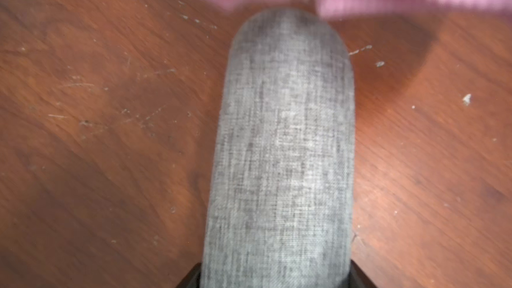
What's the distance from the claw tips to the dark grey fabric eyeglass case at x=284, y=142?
approx. 5.8cm

